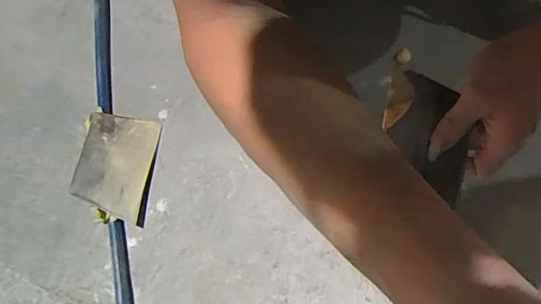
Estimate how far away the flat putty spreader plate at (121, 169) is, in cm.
49.9
